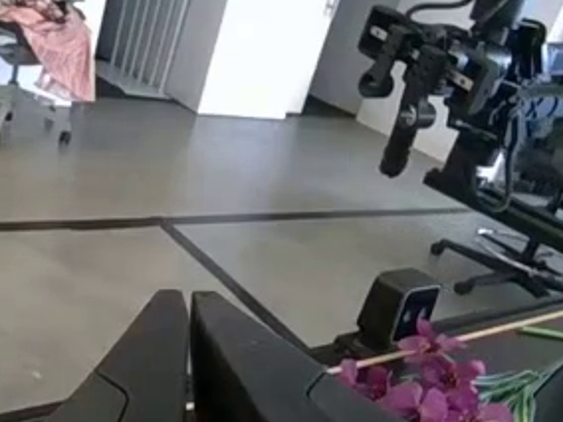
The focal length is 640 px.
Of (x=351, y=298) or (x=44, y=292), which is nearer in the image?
(x=44, y=292)

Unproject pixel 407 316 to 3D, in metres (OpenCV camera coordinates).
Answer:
(0.083, 0.072, 0.474)

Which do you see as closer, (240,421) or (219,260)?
(240,421)

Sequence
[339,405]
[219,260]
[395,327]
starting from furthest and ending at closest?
[219,260] > [395,327] > [339,405]

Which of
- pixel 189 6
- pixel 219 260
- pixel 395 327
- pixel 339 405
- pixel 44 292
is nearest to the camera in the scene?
pixel 339 405

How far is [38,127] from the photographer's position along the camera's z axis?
318.7cm

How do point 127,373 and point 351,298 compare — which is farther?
point 351,298

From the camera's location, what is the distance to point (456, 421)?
1.248 ft

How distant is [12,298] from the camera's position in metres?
1.786

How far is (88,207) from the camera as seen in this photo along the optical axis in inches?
99.01

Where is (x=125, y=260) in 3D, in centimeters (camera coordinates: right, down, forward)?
(-54.7, 17.4, 222.8)

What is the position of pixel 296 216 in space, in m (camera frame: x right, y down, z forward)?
(0.055, 0.027, 3.131)

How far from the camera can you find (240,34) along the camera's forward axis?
4142 millimetres

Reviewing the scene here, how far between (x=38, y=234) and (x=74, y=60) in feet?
3.242

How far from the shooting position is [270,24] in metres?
4.250

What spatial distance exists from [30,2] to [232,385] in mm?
2934

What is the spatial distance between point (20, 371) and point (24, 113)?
7.050 ft

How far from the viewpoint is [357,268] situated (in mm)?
2803

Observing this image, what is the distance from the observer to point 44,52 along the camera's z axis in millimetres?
2735

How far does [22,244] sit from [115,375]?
7.174ft

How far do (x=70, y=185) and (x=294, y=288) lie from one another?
1032mm

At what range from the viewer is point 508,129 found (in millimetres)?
887

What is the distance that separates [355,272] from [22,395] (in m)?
1.588
